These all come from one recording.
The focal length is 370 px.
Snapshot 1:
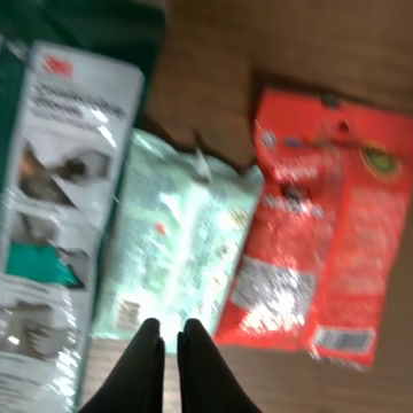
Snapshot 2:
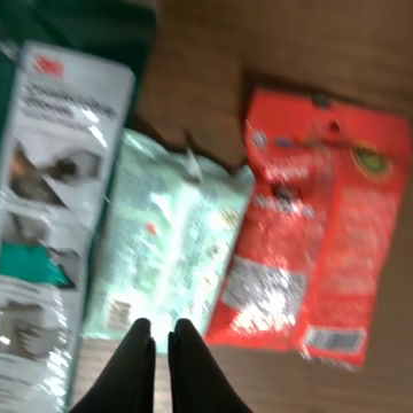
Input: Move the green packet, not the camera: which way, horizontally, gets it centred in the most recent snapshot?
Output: right
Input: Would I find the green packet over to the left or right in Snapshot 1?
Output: left
